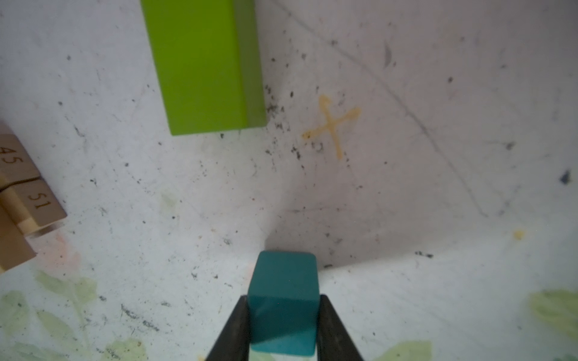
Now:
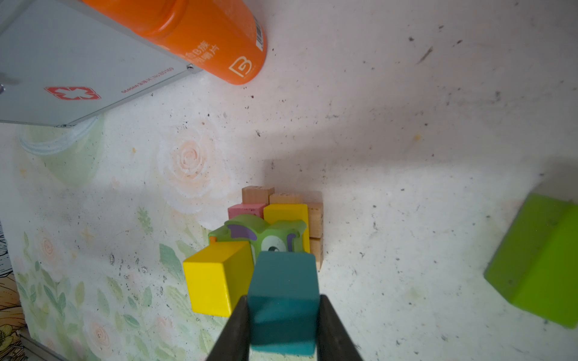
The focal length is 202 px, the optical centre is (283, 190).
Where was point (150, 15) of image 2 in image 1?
out of view
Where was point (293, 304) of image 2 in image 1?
moved
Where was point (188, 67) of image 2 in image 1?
out of view
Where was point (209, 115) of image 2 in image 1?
out of view
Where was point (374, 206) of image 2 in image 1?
[59, 104]
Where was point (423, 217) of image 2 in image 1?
[112, 86]
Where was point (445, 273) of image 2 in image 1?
[178, 152]
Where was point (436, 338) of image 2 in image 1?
[221, 245]
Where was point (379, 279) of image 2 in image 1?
[128, 205]
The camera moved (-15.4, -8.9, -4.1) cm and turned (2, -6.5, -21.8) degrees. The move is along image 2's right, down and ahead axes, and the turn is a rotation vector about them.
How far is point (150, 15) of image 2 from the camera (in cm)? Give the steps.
Same point in image 1: out of view, so can't triangulate
Depth ≈ 9.4 cm
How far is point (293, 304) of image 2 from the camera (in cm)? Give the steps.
Same point in image 1: it moved, so can't triangulate
Depth ≈ 8.1 cm
